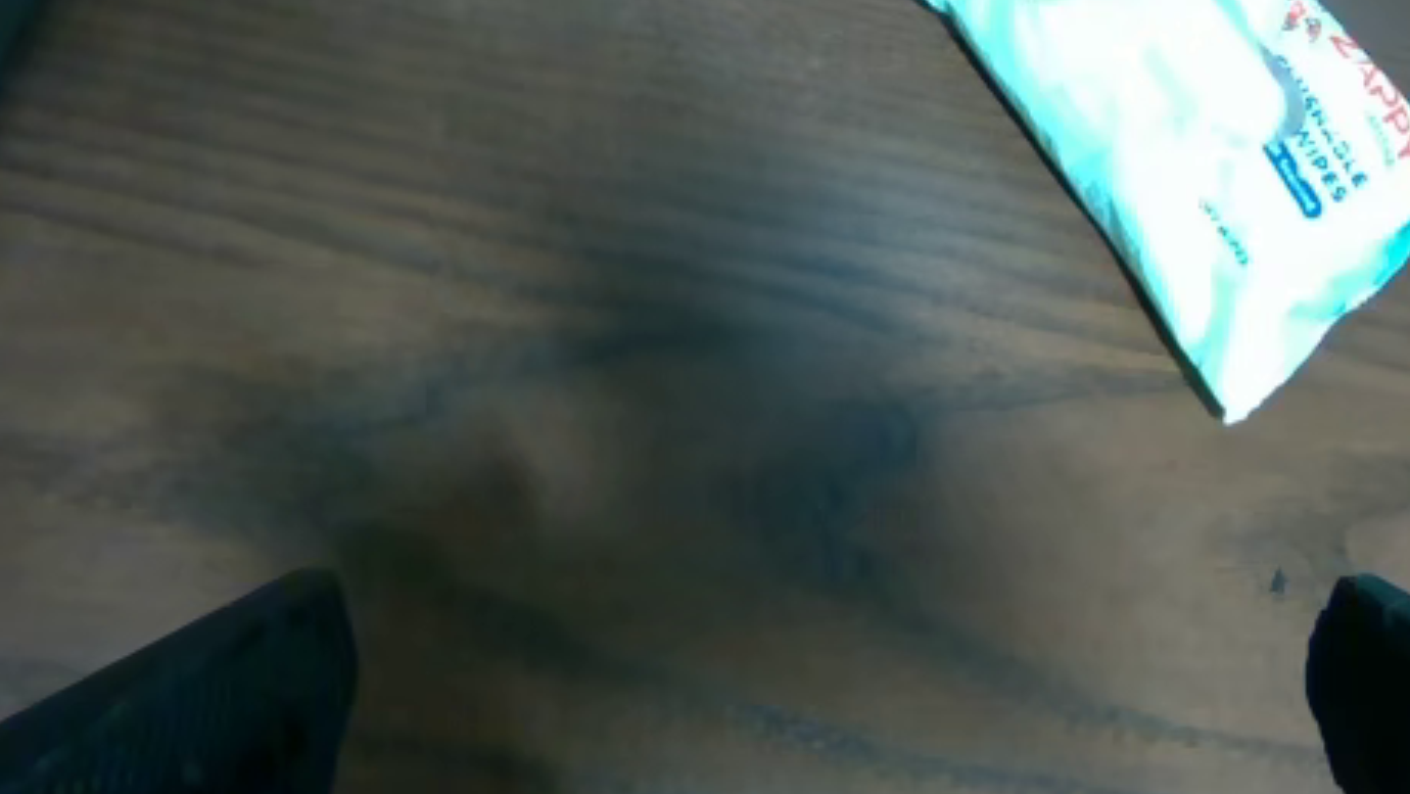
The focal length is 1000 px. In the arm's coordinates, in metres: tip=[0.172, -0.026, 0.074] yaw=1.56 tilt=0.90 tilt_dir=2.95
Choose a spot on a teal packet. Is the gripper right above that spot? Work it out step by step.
Teal packet: pixel (1264, 179)
Where the gripper would land: (702, 674)
Error right in the picture ≈ 0.105 m
Error up in the picture ≈ 0.095 m
Picture right, in the arm's axes = (cos(yaw), sin(yaw)) = (cos(1.56), sin(1.56)) = (0.011, 1.000)
Picture up, in the arm's axes = (-sin(yaw), cos(yaw)) = (-1.000, 0.011)
Move = error right × picture right + error up × picture up = 0.105 × (0.011, 1.000) + 0.095 × (-1.000, 0.011) = (-0.094, 0.106) m
Goal = tip + move = (0.172, -0.026) + (-0.094, 0.106) = (0.078, 0.080) m
Length of the move = √((-0.094)² + 0.106²) = 0.142 m
Lined up (within 0.02 m)? 0.142 ≥ 0.02, so no
